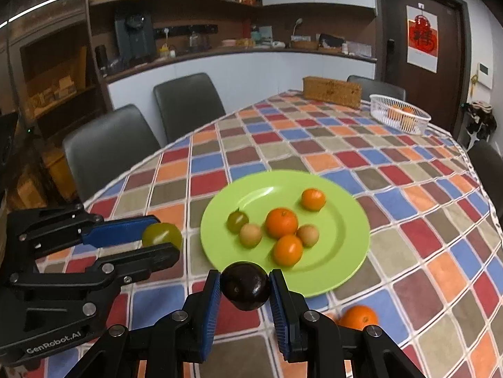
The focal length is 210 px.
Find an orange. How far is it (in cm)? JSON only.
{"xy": [280, 222], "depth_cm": 24.8}
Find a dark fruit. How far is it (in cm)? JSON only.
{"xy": [244, 283], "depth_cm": 10.8}
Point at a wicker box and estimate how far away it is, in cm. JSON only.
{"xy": [321, 89], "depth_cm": 73.5}
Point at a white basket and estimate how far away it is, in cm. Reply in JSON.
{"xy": [386, 109], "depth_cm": 55.8}
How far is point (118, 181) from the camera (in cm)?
42.6
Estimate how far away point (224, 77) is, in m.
1.18
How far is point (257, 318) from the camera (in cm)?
20.0
